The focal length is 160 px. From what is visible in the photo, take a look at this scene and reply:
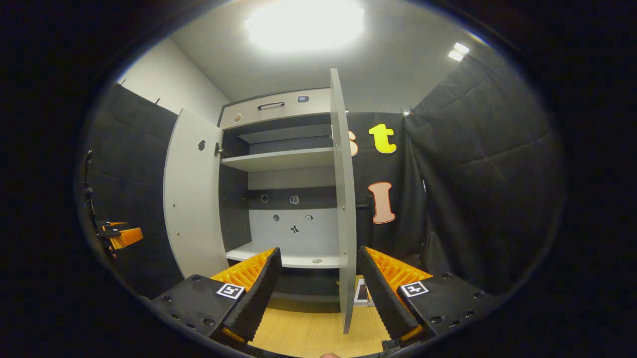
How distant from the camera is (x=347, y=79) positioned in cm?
130.8

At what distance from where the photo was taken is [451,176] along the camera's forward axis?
2.163 ft

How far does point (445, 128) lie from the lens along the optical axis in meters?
0.64

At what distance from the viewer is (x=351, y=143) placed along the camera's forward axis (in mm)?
1099

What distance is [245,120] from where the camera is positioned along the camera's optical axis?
0.53 metres

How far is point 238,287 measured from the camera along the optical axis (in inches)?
2.57

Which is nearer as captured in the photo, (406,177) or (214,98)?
(406,177)

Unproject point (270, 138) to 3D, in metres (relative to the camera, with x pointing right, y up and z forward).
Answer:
(-0.241, 0.246, 0.742)

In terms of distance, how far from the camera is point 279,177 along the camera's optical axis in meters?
0.79

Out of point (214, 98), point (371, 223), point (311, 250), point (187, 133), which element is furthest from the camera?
point (214, 98)

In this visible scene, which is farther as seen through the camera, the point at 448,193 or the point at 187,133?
the point at 448,193

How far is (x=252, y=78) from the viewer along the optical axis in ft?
4.11

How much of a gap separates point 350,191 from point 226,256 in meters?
0.59

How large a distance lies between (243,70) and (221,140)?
130.1 cm

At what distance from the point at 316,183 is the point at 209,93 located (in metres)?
1.77

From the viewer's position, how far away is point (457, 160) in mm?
596

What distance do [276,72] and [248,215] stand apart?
60.01 inches

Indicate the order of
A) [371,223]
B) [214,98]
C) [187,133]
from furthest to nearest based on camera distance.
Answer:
[214,98] → [371,223] → [187,133]

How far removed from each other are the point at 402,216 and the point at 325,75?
1.63 metres

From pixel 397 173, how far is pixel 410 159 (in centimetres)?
15.8

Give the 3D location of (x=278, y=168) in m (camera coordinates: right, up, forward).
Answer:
(-0.194, 0.075, 0.734)

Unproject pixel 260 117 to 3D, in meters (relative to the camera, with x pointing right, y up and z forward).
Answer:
(-0.223, 0.280, 0.527)

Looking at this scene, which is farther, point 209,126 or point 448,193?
point 448,193
